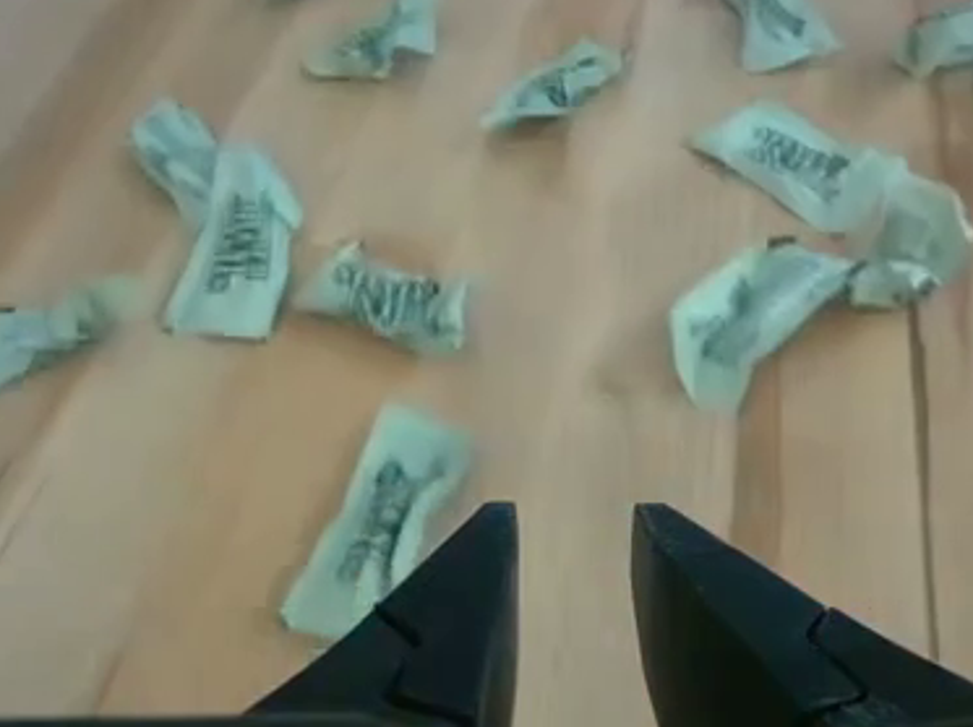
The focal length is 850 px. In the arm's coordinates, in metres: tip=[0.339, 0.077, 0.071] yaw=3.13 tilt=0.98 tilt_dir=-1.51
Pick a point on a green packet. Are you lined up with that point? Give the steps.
Green packet: at (416, 457)
Spot straight below the gripper: (605, 720)
Offset right in the image ~ -0.043 m
Offset up in the image ~ 0.064 m
Image right, in the arm's axes = (cos(yaw), sin(yaw)) = (cos(3.13), sin(3.13)) = (-1.000, 0.012)
Image up, in the arm's axes = (-sin(yaw), cos(yaw)) = (-0.012, -1.000)
Move = offset right * image right + offset up * image up = -0.043 * (-1.000, 0.012) + 0.064 * (-0.012, -1.000) = (0.042, -0.065) m
New position = tip + move = (0.339, 0.077) + (0.042, -0.065) = (0.381, 0.012) m
Distance to move = sqrt(0.042**2 + (-0.065)**2) = 0.077 m
Lined up (within 0.02 m)? 0.077 >= 0.02, so no
